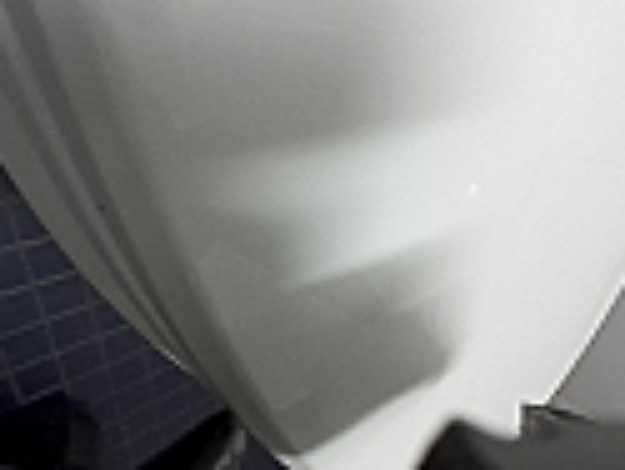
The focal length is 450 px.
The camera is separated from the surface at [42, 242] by 508 mm.
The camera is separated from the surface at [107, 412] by 641 mm.
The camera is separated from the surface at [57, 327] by 552 mm.
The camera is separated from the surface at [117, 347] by 617 mm.
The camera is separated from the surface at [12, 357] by 527 mm.
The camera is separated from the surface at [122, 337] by 617 mm.
